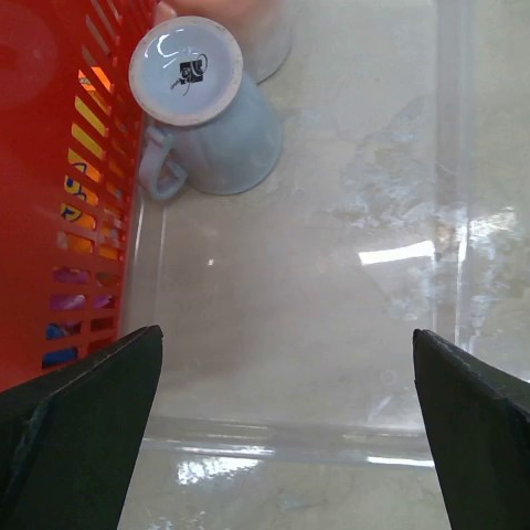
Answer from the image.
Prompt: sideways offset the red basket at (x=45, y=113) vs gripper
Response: Roughly 4.5 inches to the left.

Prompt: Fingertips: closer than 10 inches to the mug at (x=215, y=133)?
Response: yep

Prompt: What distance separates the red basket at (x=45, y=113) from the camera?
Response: Close to 7.9 inches.

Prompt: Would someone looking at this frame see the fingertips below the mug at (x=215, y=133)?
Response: Yep.

